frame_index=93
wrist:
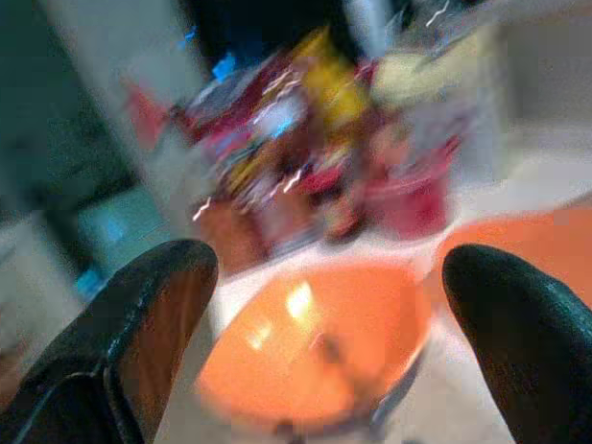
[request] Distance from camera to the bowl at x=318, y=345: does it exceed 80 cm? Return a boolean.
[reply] false
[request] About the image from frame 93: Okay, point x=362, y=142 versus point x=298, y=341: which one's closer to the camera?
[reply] point x=298, y=341
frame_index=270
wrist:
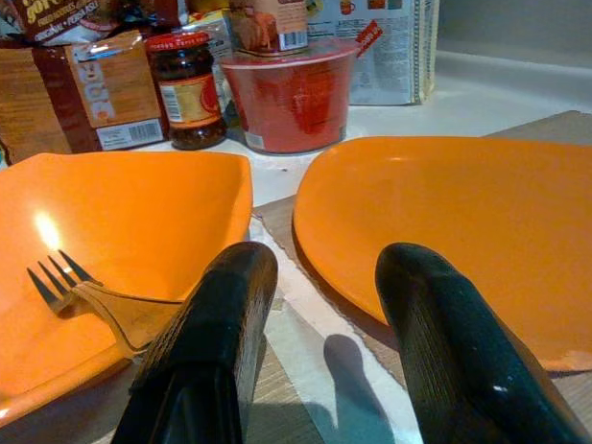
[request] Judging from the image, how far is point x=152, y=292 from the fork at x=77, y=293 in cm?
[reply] 3.8
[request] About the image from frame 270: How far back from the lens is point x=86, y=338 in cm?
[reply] 18.2
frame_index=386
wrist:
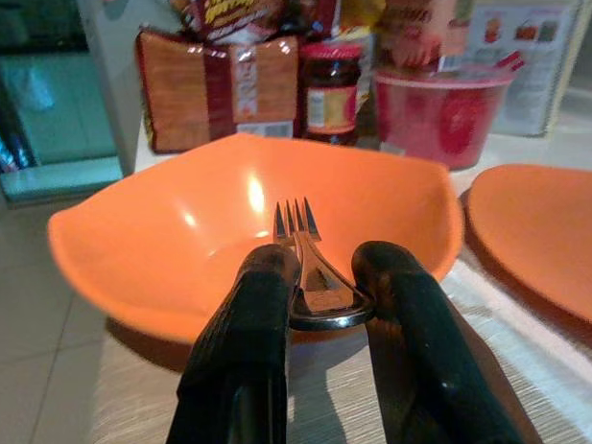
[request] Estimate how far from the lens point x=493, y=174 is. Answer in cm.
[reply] 31.7
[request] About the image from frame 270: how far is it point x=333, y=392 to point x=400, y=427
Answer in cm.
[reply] 2.7
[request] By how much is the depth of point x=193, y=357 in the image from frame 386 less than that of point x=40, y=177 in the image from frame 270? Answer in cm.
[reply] 16.9
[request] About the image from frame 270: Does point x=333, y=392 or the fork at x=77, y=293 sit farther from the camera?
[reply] fork at x=77, y=293
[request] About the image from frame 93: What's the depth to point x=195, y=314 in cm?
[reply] 9.4
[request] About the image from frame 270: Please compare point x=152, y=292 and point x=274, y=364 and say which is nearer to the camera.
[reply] point x=274, y=364
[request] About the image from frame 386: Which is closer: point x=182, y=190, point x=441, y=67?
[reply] point x=182, y=190
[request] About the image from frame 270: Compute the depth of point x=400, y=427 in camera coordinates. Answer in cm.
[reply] 13.7
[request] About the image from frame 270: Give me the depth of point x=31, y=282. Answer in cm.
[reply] 21.3
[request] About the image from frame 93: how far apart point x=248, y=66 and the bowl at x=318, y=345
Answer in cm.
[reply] 40.4
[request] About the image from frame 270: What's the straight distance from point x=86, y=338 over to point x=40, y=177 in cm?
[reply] 11.4
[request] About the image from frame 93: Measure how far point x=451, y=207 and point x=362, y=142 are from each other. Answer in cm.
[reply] 14.6
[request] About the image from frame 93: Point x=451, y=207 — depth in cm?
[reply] 51.1
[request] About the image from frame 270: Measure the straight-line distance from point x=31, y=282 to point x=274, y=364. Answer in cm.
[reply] 14.8
